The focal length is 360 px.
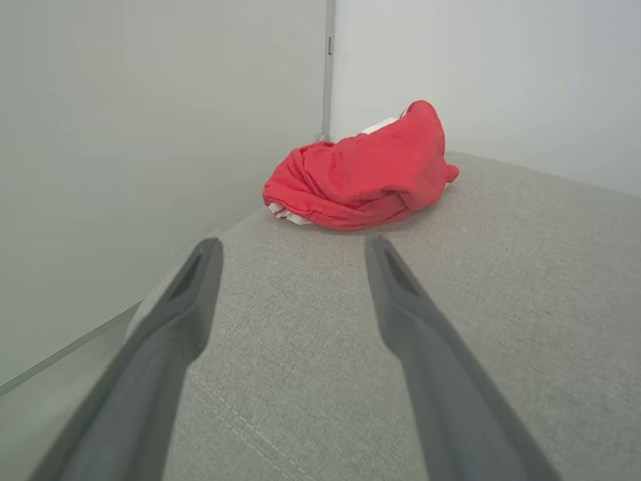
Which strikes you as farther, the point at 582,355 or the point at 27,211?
the point at 27,211

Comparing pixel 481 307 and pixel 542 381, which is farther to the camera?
pixel 481 307

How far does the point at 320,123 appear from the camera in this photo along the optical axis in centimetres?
88.6

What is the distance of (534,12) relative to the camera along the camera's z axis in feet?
1.863

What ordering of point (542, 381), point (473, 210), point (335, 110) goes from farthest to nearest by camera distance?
1. point (335, 110)
2. point (473, 210)
3. point (542, 381)

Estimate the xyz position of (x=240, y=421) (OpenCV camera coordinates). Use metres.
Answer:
(-0.049, 0.110, 0.222)

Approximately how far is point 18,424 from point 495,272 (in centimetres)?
66.9

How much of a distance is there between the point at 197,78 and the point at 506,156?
59.4 cm

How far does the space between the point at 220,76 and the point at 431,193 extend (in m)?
0.450

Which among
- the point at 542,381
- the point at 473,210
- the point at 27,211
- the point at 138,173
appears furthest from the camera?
the point at 138,173

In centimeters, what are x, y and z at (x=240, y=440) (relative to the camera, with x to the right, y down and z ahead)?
(-4.7, 11.7, 21.3)

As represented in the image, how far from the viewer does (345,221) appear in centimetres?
34.1

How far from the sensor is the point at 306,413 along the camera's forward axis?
224mm

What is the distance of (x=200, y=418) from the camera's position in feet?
0.732

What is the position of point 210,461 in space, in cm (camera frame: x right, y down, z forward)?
(-6.1, 12.4, 20.3)

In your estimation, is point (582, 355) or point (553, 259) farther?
point (553, 259)

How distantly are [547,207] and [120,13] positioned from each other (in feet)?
1.858

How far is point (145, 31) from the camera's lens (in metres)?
0.477

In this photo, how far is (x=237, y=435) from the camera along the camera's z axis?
21.5 cm

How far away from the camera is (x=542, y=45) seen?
58.5cm

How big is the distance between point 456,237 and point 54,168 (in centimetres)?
49.9

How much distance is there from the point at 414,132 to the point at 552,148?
46.4cm

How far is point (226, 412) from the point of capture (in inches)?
8.92
